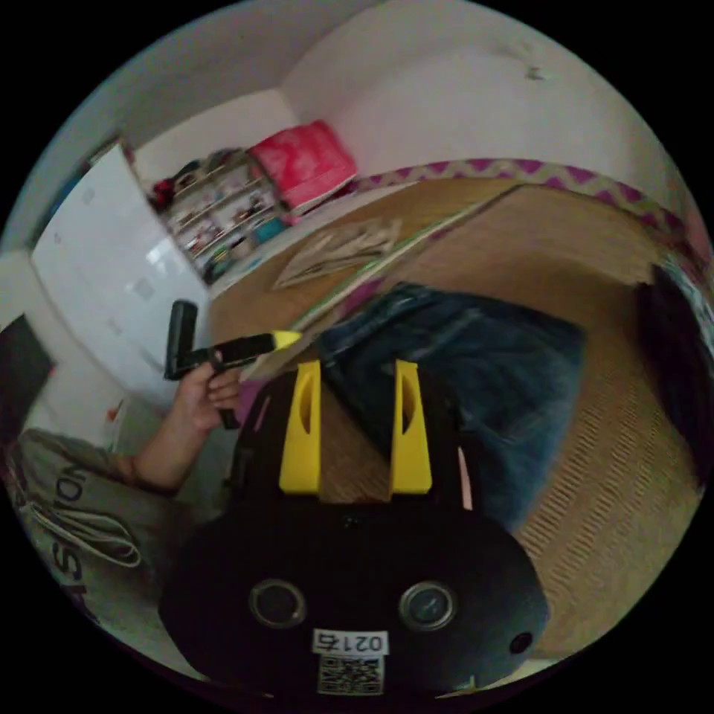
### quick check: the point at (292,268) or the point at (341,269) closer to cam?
The point at (341,269).

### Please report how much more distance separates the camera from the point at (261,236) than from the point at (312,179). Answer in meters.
~0.41 meters.

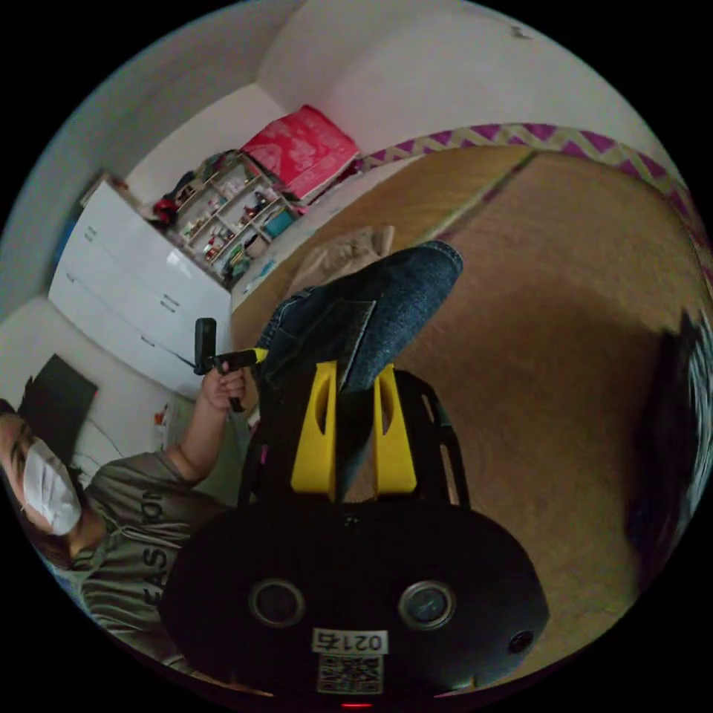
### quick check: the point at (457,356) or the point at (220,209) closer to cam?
The point at (457,356).

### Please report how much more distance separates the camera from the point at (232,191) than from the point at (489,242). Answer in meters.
~1.61 meters.

